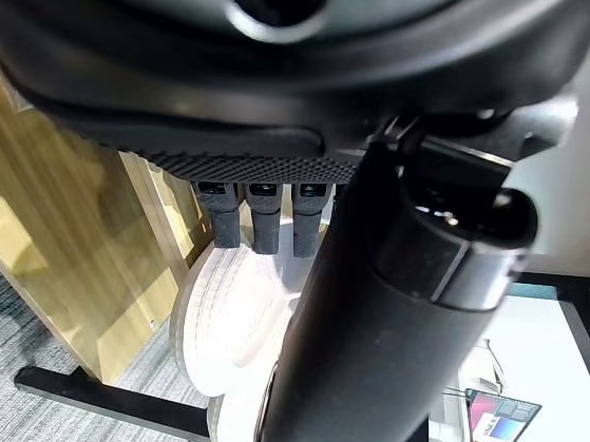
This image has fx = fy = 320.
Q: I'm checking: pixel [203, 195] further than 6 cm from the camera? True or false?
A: true
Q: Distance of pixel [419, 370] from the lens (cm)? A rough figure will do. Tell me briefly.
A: Pixel [419, 370] lies at roughly 6 cm from the camera.
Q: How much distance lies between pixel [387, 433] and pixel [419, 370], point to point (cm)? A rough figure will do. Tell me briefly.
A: Measured in 3D, the distance from pixel [387, 433] to pixel [419, 370] is 2 cm.
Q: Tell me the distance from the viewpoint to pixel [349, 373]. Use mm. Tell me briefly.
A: The range from the camera to pixel [349, 373] is 63 mm.
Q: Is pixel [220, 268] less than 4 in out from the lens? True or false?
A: false
